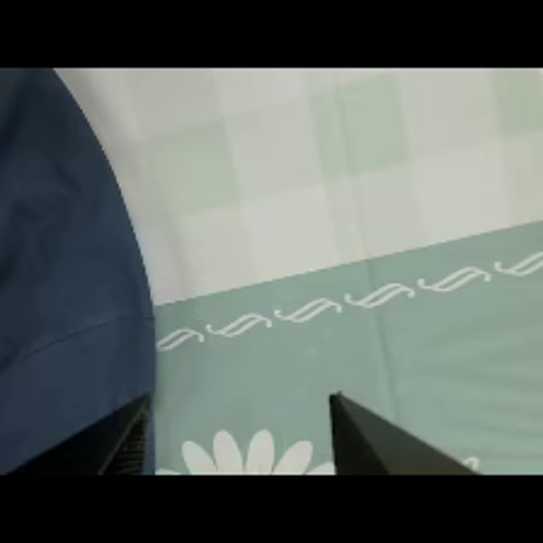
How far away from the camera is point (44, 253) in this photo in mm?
282

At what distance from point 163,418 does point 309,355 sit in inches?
3.34

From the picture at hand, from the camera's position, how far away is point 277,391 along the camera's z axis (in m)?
0.291

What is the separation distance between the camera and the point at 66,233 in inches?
11.01

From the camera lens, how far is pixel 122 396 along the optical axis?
0.966 feet

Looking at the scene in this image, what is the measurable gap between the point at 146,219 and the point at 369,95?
0.121 m

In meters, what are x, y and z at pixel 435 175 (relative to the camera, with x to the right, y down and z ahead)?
(0.095, -0.061, 0.266)

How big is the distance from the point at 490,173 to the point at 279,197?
10.0cm

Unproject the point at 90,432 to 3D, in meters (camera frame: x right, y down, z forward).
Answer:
(-0.041, 0.037, 0.156)

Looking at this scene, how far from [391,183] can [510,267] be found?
0.072 meters

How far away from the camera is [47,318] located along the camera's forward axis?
0.945 ft

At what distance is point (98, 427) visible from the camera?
160 mm

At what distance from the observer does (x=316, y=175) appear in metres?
0.269

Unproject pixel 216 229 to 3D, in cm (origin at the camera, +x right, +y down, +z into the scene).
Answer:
(-0.9, -3.7, 27.6)

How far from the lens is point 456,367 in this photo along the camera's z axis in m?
0.282

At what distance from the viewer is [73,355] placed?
29.1 cm

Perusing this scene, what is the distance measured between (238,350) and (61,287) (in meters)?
0.096

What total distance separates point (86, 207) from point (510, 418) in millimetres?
239
